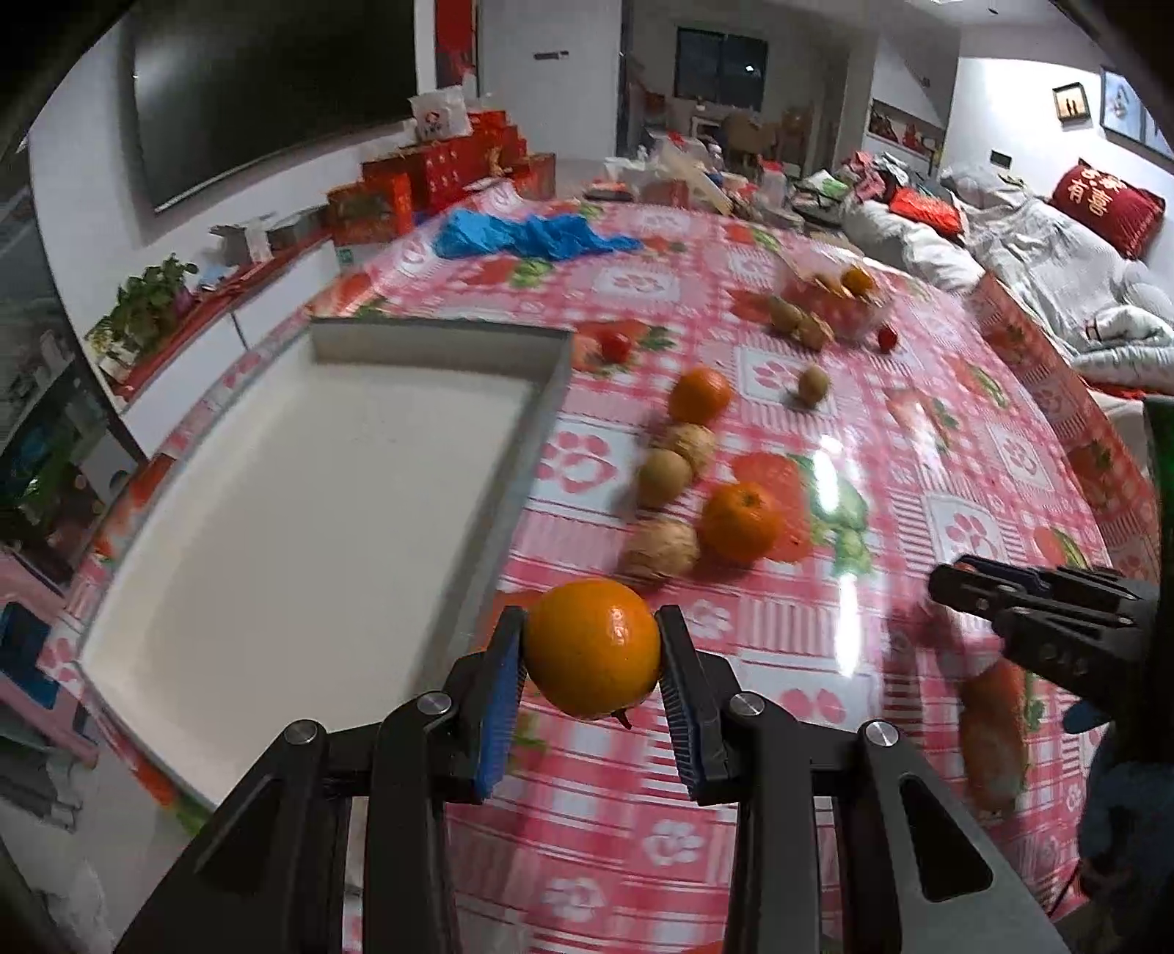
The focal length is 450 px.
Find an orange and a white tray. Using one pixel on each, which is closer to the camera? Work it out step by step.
Orange: pixel (593, 637), depth ≈ 9.6 cm
White tray: pixel (315, 568), depth ≈ 18.7 cm
Depths: 9.6 < 18.7
Answer: orange
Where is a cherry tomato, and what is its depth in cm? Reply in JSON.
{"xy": [617, 346], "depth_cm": 29.4}
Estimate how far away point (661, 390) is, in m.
0.284
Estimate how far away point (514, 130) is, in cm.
208.8
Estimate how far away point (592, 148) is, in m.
3.430
